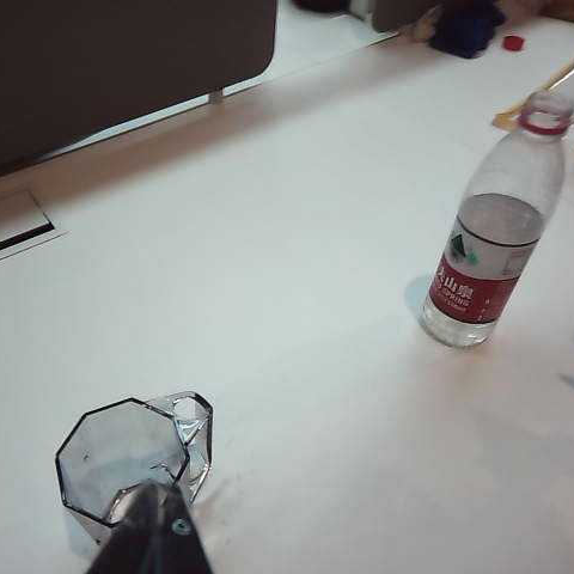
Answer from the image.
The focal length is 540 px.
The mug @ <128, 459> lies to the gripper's left.
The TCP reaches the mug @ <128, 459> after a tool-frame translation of 5.6 cm left, 22.0 cm down and 21.9 cm forward.
